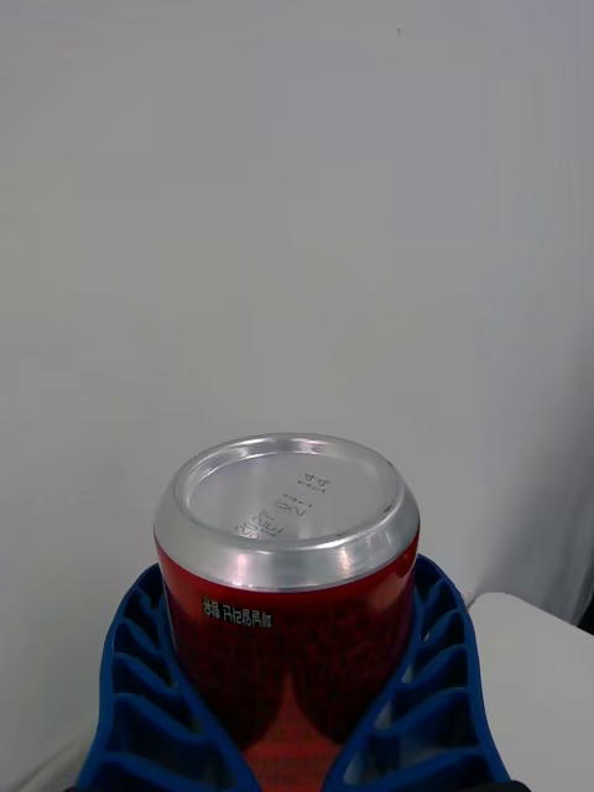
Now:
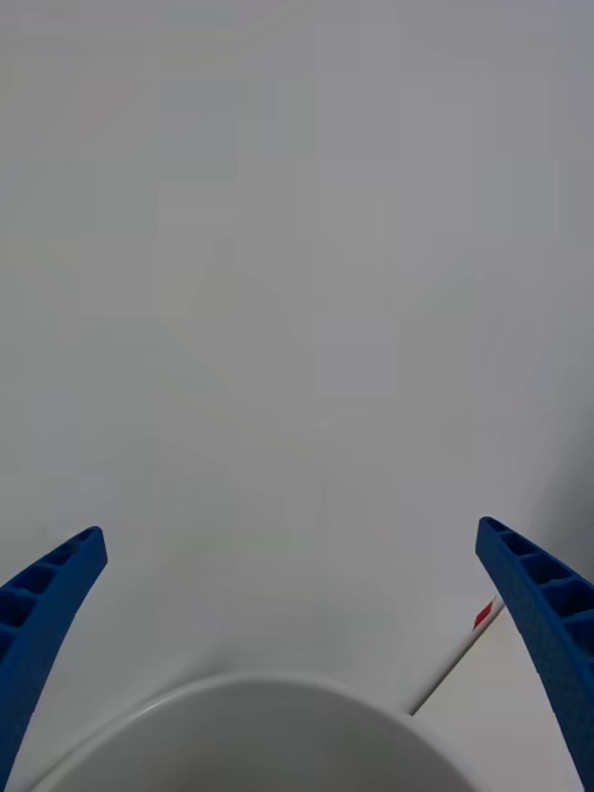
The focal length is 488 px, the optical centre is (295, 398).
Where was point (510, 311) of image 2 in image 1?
[474, 319]
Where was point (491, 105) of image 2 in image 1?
[450, 123]
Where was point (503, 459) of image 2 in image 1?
[470, 462]
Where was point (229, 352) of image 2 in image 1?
[188, 377]
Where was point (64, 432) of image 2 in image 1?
[23, 465]
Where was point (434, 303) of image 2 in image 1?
[397, 317]
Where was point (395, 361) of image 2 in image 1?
[358, 376]
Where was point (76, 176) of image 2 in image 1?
[25, 219]
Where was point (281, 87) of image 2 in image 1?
[233, 119]
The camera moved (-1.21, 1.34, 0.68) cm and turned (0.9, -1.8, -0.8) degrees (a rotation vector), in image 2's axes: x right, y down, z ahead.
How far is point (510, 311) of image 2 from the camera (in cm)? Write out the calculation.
Match in image 1: (474, 319)
Lens distortion: small
Corrected for the turn = (474, 319) rotated by (-0.9, 1.8, 0.8) degrees = (492, 329)
Disparity in x = 492 - 510 = -18 px
Pixels from centre = 492 - 295 = 197 px
Depth = (focal length × move right - pixels from centre × move ahead) / disparity = (488 × (-1.21) - 197 × 0.68) / (-18) = (-590.48 - 133.96) / (-18) = -724.44 / (-18) = 40.2 cm
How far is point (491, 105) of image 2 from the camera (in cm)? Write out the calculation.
Match in image 1: (450, 123)
Lens distortion: small
Corrected for the turn = (450, 123) rotated by (-0.9, 1.8, 0.8) degrees = (469, 132)
Disparity in y = 132 - 105 = 27 px
Pixels from centre = 132 - 398 = -266 px
Depth = (focal length × move down - pixels from centre × move ahead) / disparity = (488 × 1.34 - (-266) × 0.68) / 27 = (653.92 - (-180.88)) / 27 = 834.8 / 27 = 30.9 cm
